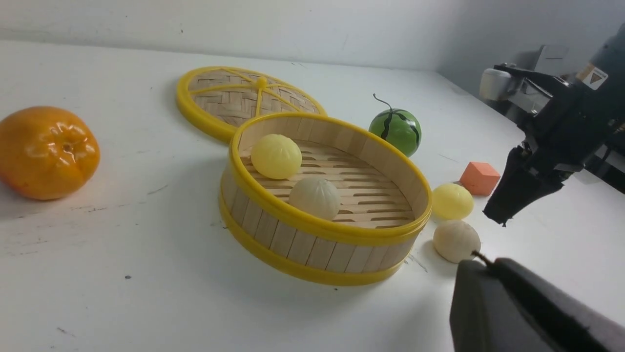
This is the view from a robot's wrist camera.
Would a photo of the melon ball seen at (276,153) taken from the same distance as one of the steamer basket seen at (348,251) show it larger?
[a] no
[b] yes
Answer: [a] no
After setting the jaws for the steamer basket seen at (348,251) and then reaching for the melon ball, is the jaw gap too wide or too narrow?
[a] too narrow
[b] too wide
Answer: [b] too wide
